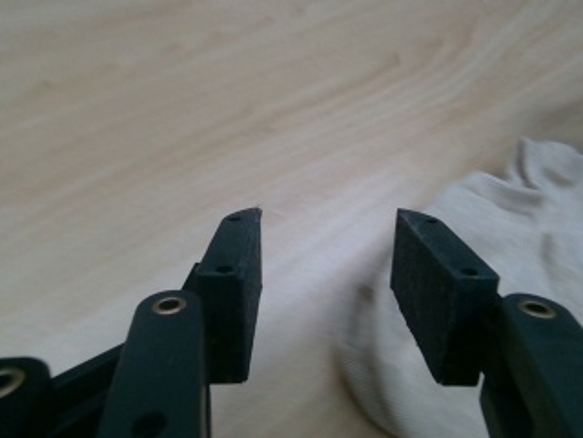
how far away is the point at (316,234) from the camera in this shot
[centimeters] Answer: 18.9cm
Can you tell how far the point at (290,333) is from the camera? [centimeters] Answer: 15.7cm
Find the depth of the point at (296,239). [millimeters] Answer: 186mm
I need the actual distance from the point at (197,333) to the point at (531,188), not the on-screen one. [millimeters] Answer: 209mm
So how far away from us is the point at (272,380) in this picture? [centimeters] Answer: 14.5cm
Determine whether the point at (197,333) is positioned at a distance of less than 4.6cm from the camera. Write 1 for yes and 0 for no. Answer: 0
